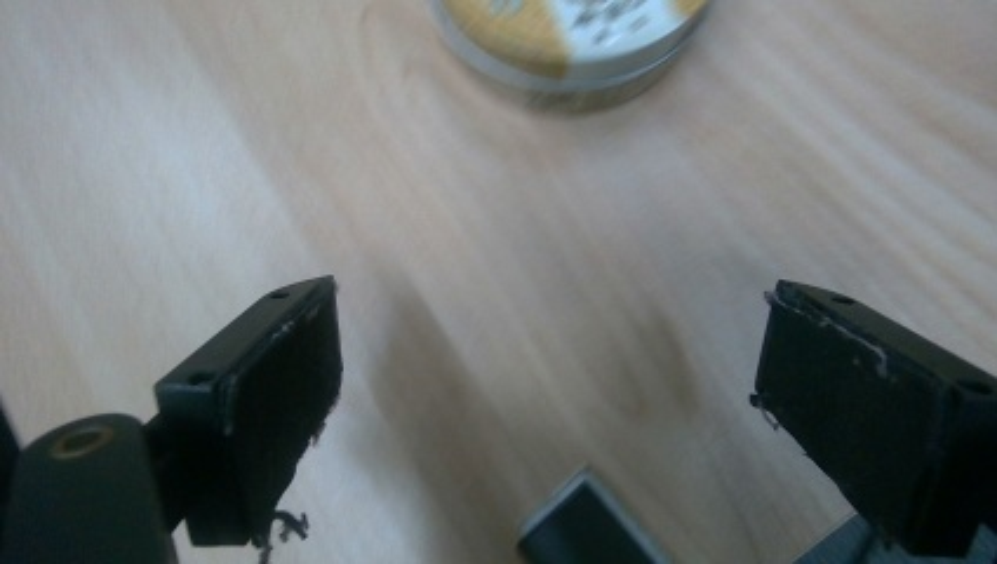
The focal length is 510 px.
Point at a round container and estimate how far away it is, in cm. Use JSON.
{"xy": [570, 41], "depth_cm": 10.8}
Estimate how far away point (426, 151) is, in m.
0.129
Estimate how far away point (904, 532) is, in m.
0.064
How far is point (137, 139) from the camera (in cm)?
13.1
